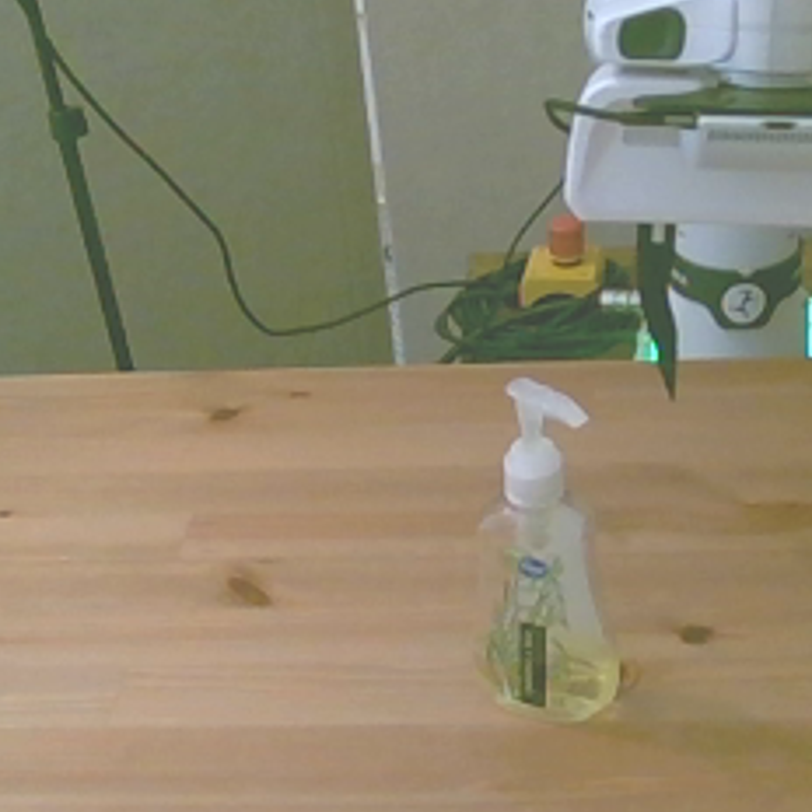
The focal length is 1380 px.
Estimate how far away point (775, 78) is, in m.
0.63
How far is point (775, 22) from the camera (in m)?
0.61
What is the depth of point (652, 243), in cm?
69.4
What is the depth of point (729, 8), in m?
0.61
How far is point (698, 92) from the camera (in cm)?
64.2
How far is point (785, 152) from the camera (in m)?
0.66
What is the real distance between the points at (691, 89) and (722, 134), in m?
0.03
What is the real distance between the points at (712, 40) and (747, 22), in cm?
1.7
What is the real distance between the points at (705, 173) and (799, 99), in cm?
5.7
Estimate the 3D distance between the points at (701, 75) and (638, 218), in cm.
8.0
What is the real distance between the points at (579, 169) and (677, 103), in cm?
5.7
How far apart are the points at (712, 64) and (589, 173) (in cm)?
8.2
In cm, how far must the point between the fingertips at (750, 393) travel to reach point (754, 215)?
10.4
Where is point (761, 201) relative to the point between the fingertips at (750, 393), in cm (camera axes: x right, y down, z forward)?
-0.5, -9.0, -6.5
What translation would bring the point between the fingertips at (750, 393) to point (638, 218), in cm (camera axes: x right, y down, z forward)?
-6.3, -8.5, -4.6
